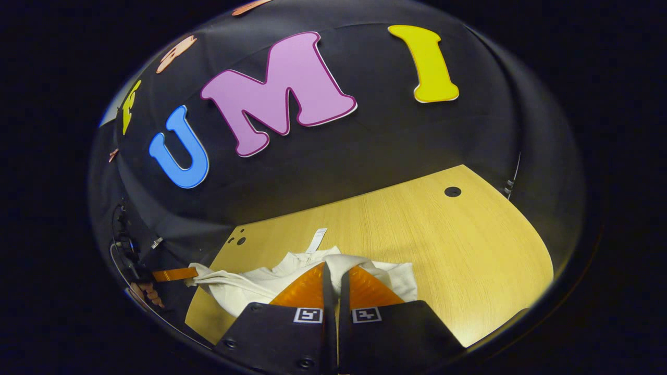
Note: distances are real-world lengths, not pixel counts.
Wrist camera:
The point at (x=307, y=161) lies at a distance from the point at (x=466, y=223) of about 49.1 cm.
The point at (x=396, y=182) lies at roughly 60.3 cm from the camera.
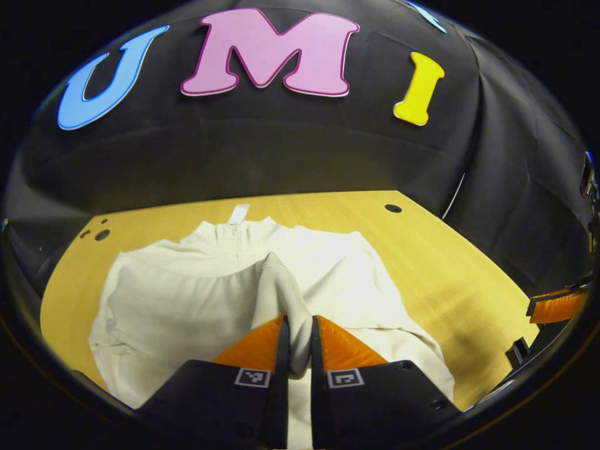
The point at (x=265, y=129) lies at a distance from the point at (x=317, y=209) of about 25.7 cm.
The point at (x=317, y=209) lies at roughly 50.3 cm from the camera.
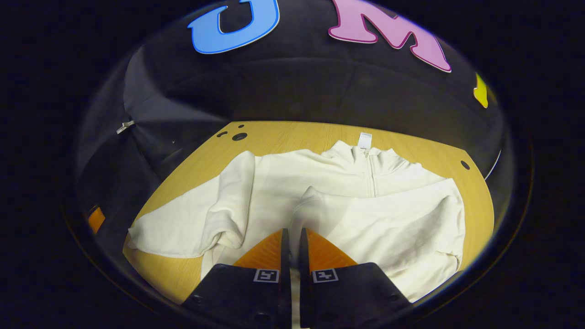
The point at (x=237, y=225) lies at a distance from the point at (x=315, y=116) of about 45.7 cm.
The point at (x=378, y=107) lies at roughly 37.6 cm from the camera.
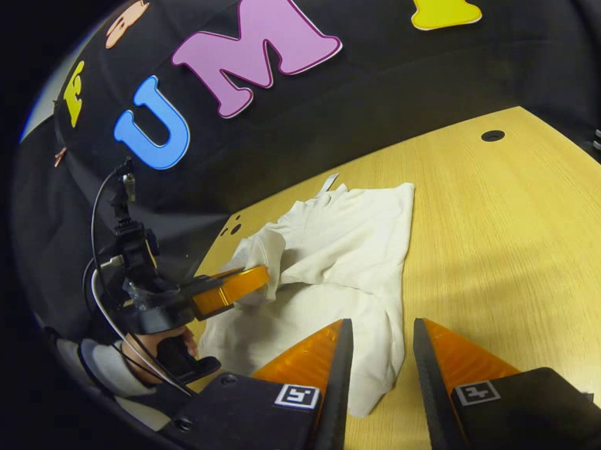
The point at (x=229, y=297) lies at a distance from the point at (x=381, y=61) of about 57.1 cm.
The point at (x=381, y=61) lies at roughly 41.2 cm from the camera.
